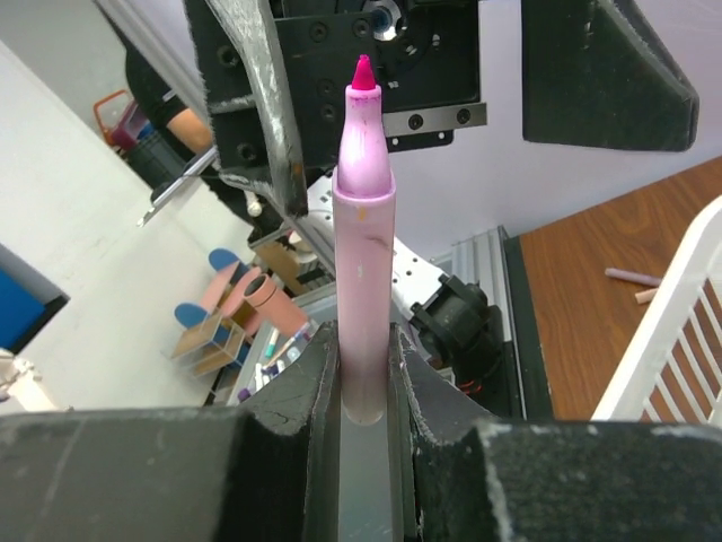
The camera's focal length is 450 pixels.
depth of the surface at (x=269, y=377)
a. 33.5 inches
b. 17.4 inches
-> a
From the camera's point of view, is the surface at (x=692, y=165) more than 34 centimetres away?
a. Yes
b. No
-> a
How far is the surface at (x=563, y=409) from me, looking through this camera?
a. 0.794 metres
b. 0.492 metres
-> b
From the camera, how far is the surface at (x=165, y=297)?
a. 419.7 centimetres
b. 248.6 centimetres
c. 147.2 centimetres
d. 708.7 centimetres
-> b
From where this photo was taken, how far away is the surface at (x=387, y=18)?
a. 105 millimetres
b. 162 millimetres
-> b
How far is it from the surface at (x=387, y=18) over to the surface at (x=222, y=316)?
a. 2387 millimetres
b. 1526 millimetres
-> a
